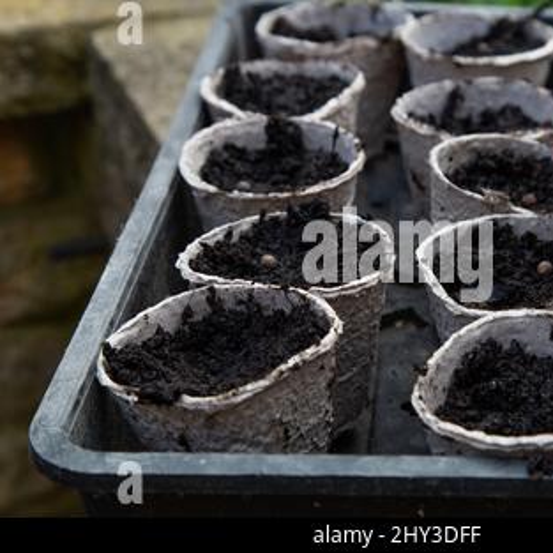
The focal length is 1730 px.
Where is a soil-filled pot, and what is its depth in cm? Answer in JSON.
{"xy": [227, 371], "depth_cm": 53.6}
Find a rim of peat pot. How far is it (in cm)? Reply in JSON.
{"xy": [234, 393], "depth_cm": 51.0}
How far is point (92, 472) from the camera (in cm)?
49.5
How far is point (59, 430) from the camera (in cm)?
50.6
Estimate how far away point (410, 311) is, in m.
0.661
